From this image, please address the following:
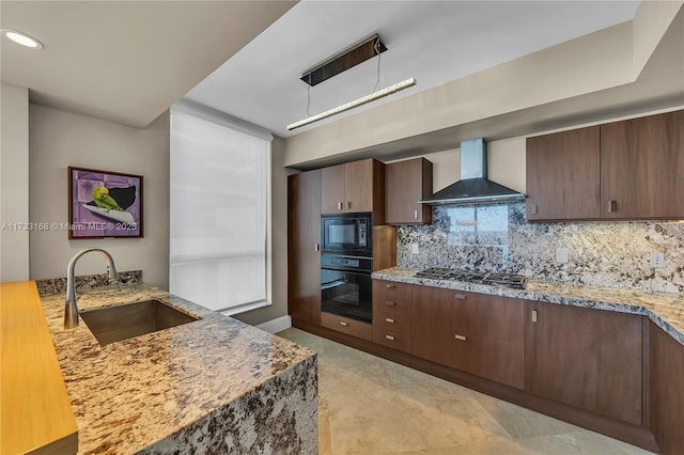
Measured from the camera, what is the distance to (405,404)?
2.17 m

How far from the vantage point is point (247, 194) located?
11.0ft

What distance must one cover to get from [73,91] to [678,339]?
3.80 m

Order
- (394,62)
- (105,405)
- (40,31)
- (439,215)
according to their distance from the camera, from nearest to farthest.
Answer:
(105,405), (40,31), (394,62), (439,215)

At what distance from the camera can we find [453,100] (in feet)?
7.66

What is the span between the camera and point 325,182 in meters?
3.41

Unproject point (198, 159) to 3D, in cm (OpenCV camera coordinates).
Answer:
(-157, -74, 290)

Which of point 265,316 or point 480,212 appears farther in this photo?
point 265,316

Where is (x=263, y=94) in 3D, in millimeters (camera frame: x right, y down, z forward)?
(-757, -1282, 2559)

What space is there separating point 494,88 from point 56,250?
361cm

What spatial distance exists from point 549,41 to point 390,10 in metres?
1.18

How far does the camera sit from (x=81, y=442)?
1.84 feet

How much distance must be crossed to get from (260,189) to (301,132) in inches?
36.8

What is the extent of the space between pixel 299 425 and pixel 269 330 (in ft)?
9.28

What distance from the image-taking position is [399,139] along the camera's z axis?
268 centimetres

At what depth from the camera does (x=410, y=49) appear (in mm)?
1923

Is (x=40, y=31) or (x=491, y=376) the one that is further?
(x=491, y=376)

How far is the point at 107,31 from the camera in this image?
1.25 meters

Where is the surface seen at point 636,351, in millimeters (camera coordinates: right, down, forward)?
(1918, 811, 1729)

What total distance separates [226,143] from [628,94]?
141 inches

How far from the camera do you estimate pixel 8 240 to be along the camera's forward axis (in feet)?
5.65

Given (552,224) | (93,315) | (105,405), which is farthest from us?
(552,224)
